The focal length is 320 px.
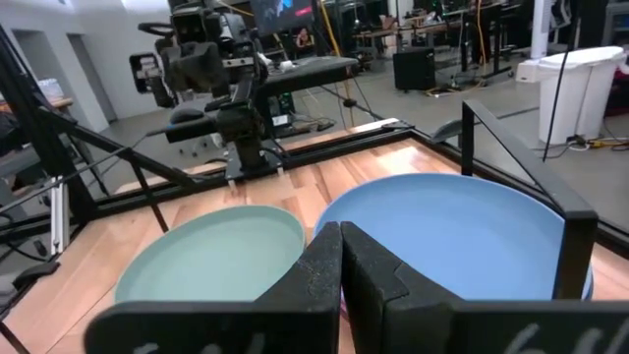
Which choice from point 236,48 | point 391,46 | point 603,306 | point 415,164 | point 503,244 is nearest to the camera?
point 603,306

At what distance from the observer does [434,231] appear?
310 millimetres

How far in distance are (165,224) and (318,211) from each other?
27.1 cm

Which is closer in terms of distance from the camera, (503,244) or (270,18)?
(503,244)

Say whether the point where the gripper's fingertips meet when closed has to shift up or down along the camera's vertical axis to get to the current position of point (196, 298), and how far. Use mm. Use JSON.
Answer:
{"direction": "down", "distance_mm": 101}

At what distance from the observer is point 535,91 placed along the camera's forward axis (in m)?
3.35

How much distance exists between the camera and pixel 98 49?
4.35 m

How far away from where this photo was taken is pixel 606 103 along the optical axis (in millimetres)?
2372

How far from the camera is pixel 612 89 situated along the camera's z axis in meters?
2.32

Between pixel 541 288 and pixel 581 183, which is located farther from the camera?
pixel 581 183

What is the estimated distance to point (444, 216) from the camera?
1.035 ft

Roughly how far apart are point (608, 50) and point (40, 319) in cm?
306.8

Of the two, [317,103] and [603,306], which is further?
[317,103]

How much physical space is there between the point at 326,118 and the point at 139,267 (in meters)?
3.08

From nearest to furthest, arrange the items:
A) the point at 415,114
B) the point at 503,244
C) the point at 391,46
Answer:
the point at 503,244, the point at 415,114, the point at 391,46

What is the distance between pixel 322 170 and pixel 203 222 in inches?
12.44

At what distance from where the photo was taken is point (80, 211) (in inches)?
25.05

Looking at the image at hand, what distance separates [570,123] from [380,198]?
8.509ft

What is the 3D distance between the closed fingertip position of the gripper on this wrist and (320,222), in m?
0.19

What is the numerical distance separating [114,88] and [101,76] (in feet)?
0.69

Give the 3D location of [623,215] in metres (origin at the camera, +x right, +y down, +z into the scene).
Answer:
(1.531, 0.179, 1.548)

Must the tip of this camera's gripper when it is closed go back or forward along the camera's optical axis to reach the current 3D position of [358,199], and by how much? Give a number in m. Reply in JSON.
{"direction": "forward", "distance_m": 0.225}

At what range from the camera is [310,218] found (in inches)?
19.74

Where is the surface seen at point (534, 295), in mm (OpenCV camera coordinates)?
(164, 86, 233)

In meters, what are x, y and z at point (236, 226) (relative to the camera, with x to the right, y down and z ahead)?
(-0.094, 0.058, 0.392)

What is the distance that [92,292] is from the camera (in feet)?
1.42

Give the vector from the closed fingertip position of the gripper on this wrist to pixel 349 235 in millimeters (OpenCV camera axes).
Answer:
(0, -2, -16)
